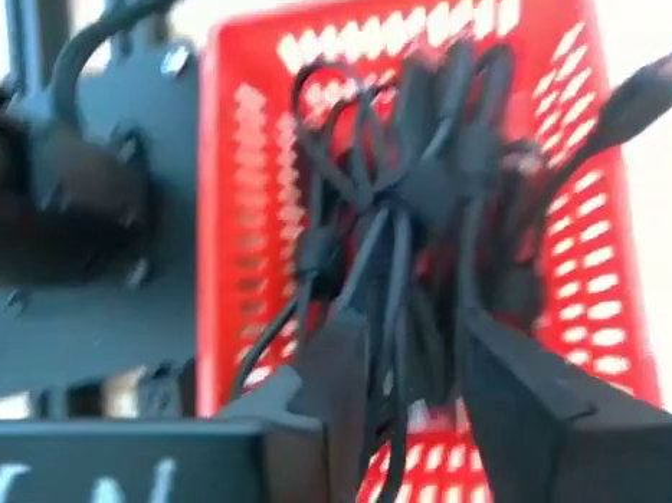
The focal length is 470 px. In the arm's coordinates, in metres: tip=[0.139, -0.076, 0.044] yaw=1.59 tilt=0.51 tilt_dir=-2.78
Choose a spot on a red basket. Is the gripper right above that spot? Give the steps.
Red basket: pixel (357, 28)
Spot straight below the gripper: (418, 327)
Offset right in the image ≈ -0.017 m
Offset up in the image ≈ 0.089 m
Image right, in the arm's axes = (cos(yaw), sin(yaw)) = (cos(1.59), sin(1.59)) = (-0.019, 1.000)
Image up, in the arm's axes = (-sin(yaw), cos(yaw)) = (-1.000, -0.019)
Move = offset right * image right + offset up * image up = -0.017 * (-0.019, 1.000) + 0.089 * (-1.000, -0.019) = (-0.089, -0.019) m
Target = tip + move = (0.139, -0.076) + (-0.089, -0.019) = (0.050, -0.095) m
Length of the move = sqrt((-0.089)^2 + (-0.019)^2) = 0.091 m
Lined up (within 0.02 m)? 0.091 >= 0.02, so no
